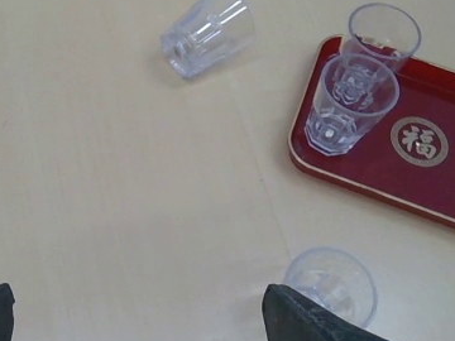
If you read the photo like a line of Hebrew text, does the gold emblem come after or before the middle? Before
To tow the gold emblem toward the nearer side edge of the picture, do you pull it right? Yes
